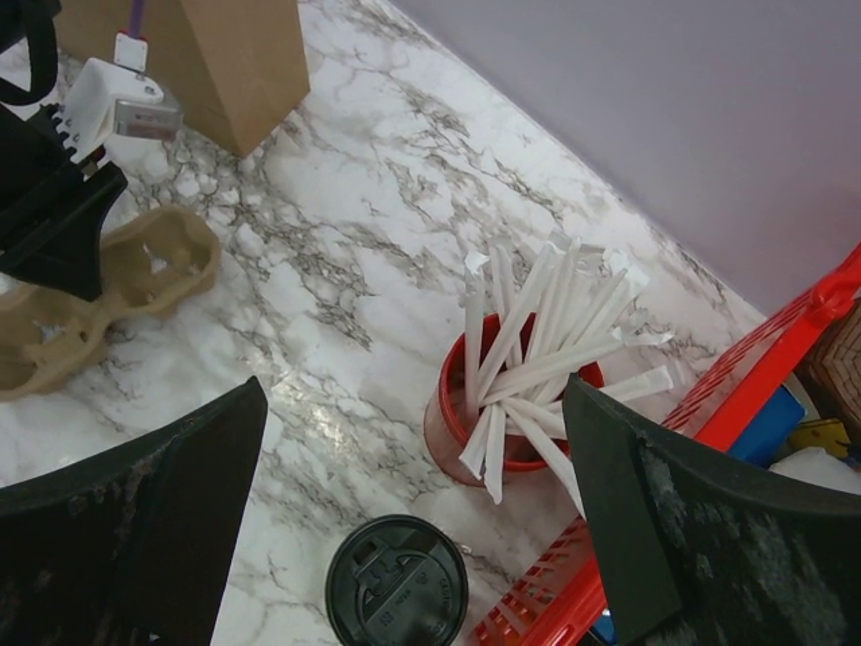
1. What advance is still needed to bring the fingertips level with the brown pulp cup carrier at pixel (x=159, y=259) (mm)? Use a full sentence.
The approach depth from the fingertips to the brown pulp cup carrier at pixel (x=159, y=259) is about 290 millimeters.
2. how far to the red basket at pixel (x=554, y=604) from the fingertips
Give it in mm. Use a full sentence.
Distance from the claw tips to the red basket at pixel (x=554, y=604) is estimated at 142 millimeters.
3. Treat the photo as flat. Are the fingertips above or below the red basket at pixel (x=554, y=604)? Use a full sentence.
In the photo, the fingertips are above the red basket at pixel (x=554, y=604).
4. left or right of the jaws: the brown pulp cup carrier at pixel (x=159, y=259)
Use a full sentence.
To reach the brown pulp cup carrier at pixel (x=159, y=259), the hand has to go left.
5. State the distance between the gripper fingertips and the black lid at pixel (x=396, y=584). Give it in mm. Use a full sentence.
The separation between the fingertips and the black lid at pixel (x=396, y=584) measures 226 millimeters.
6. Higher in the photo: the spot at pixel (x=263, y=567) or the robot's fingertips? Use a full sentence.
In the photo, the robot's fingertips appear higher than the spot at pixel (x=263, y=567).
